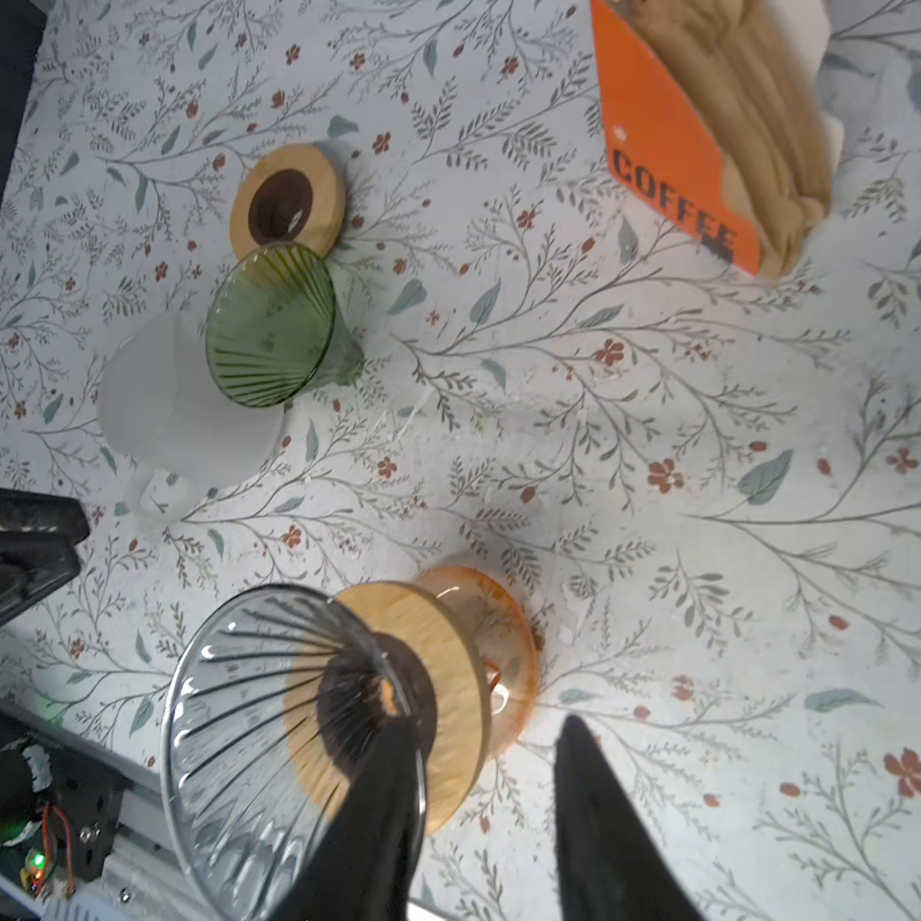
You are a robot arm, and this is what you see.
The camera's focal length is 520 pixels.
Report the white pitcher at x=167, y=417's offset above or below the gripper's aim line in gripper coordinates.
39 mm down
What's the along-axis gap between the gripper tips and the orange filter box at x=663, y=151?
234 mm
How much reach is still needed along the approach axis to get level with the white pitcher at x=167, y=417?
232 mm
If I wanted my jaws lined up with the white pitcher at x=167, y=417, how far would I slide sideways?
193 mm to the left
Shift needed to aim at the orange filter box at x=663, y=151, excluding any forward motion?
92 mm to the right and 96 mm up
